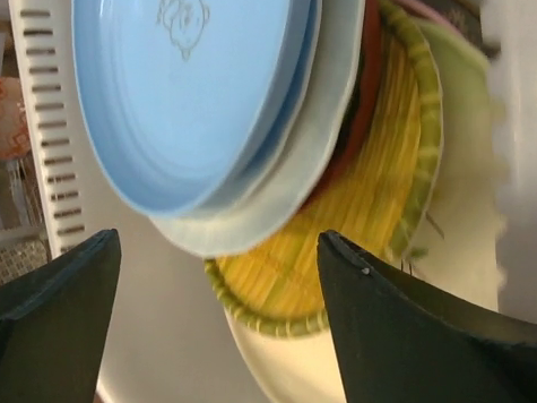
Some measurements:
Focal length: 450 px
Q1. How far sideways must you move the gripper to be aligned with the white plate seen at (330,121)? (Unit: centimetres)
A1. Right by 3.9 cm.

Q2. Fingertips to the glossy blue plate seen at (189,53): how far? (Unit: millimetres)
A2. Roughly 106 mm.

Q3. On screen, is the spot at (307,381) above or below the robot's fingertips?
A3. Below.

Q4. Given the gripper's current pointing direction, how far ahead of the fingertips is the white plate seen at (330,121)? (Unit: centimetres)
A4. Roughly 3.1 cm.

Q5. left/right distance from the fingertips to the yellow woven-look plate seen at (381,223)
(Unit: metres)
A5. Right by 0.066 m.

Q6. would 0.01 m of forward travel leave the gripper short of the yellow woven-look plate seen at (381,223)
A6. Yes.

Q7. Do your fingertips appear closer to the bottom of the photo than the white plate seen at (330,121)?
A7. Yes.

